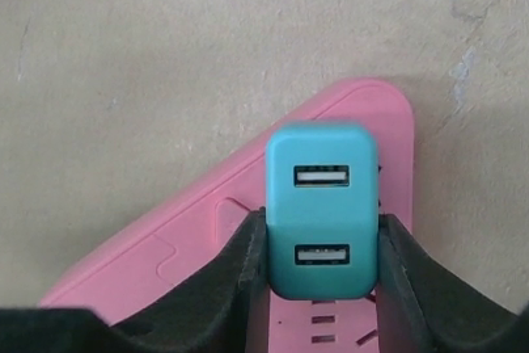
Would you mind estimating how wide the teal charger plug is? No need to be exact. Tell me briefly. Answer: 25 mm, roughly.
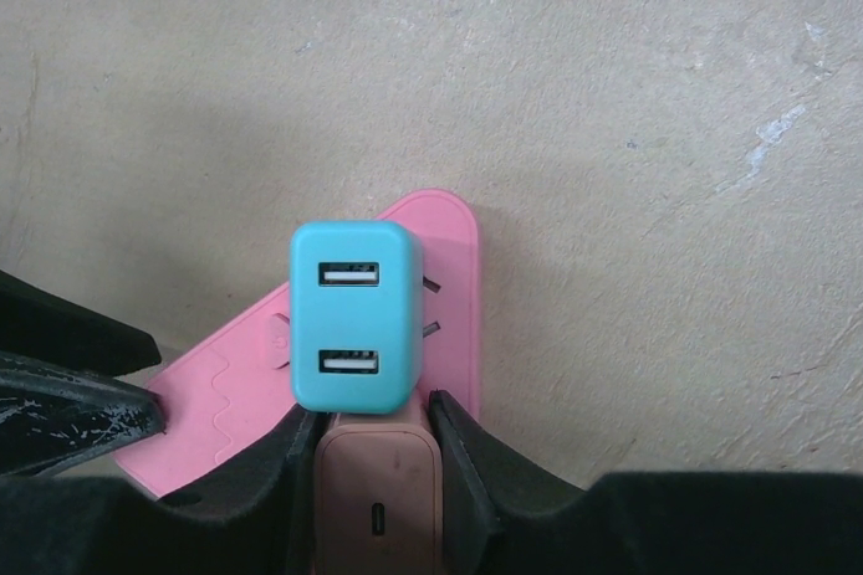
Would you mind estimating how wide the teal two-port plug is? No need to be exact. Tell me briefly. Answer: 27 mm, roughly.
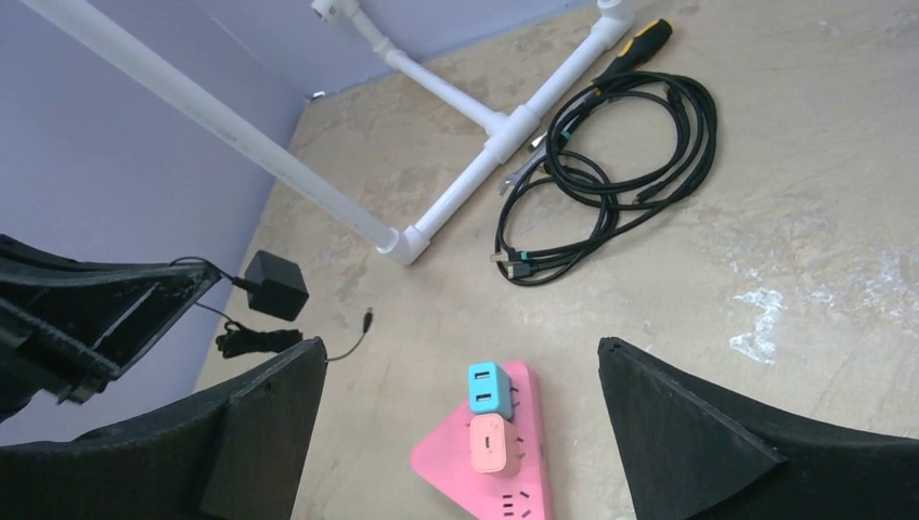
Would you mind estimating how wide the black plug adapter is? No need to be exact. Tell me briefly. Answer: 45 mm, roughly.
